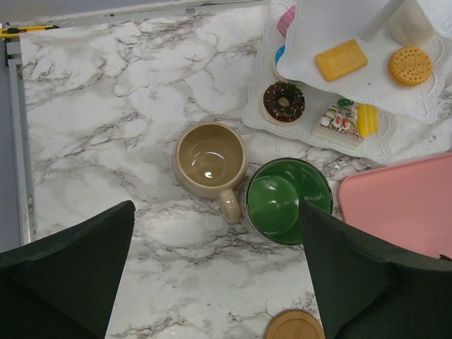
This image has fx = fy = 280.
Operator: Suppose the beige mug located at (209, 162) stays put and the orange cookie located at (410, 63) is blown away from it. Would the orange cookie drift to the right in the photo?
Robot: yes
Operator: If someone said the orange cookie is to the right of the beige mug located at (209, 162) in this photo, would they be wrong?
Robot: no
